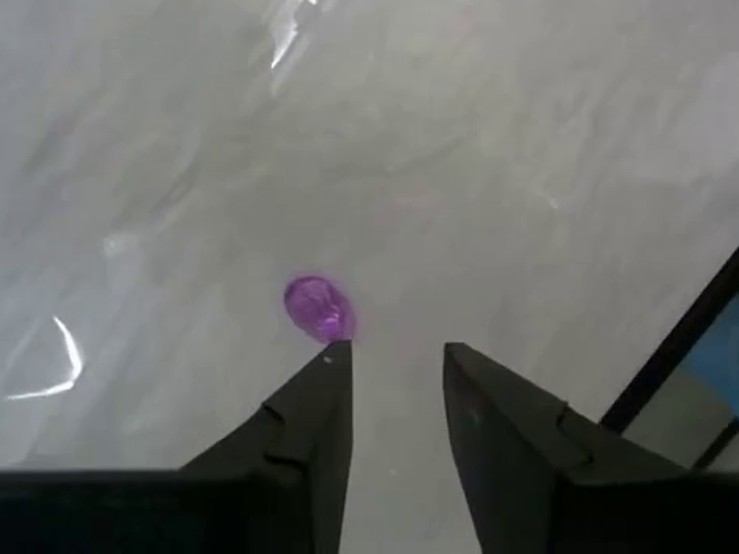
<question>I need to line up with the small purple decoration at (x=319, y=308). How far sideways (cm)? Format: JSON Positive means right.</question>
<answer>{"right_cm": -2}</answer>
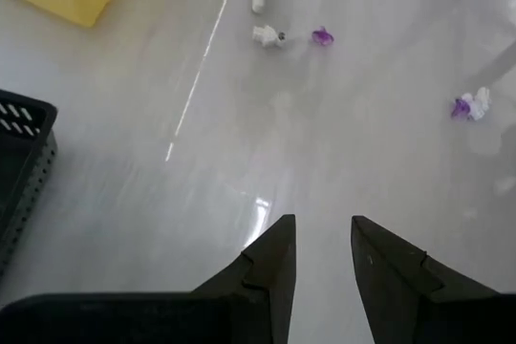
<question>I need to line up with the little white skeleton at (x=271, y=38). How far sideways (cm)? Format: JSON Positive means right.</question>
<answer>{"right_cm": -4}</answer>
